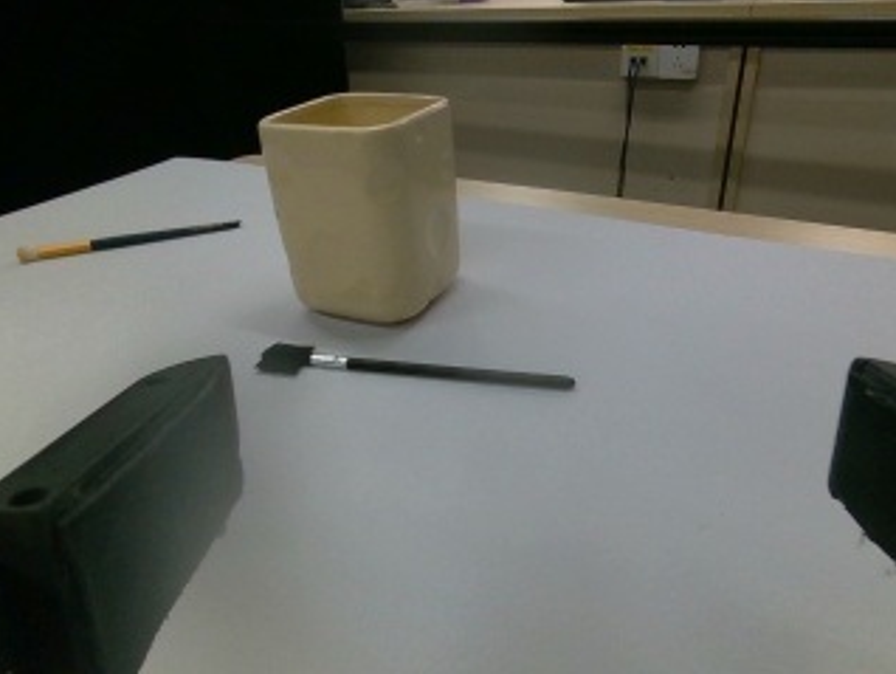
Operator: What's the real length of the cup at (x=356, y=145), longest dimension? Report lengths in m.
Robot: 0.137 meters
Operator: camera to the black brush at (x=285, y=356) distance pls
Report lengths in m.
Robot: 0.322 meters
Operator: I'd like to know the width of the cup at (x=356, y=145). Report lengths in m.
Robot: 0.095 meters
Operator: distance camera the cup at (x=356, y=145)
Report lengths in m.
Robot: 0.285 meters
